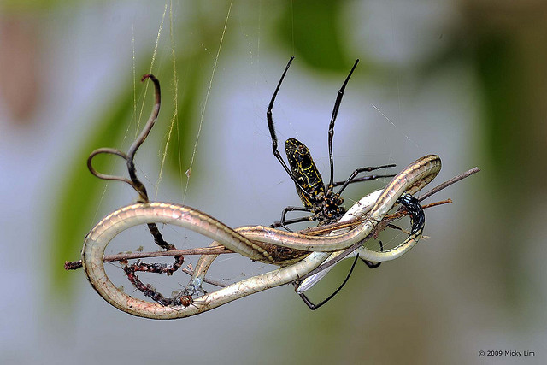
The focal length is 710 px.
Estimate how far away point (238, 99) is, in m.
0.440
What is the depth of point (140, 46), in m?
0.417
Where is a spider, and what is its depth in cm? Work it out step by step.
Pixel: (315, 185)
Edges: (286, 65), (348, 279)
Apparent size = √((348 - 286)² + (279 - 65)²) = 223 px
Physical size ≈ 11.4 cm
Depth = focal length × physical size / apparent size = 710 × 11.4 / 223 = 36.3 cm
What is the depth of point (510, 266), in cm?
46.6
